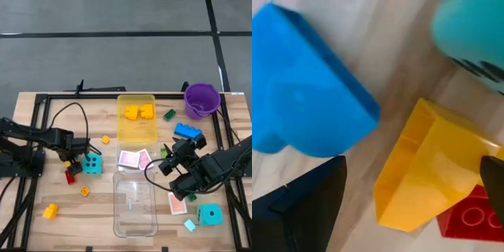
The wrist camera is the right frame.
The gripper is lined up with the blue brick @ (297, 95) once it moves 5.2 cm to the left and 3.6 cm up.
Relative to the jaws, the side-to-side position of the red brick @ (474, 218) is 3.5 cm to the right.
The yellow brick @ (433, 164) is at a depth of 10.2 cm.
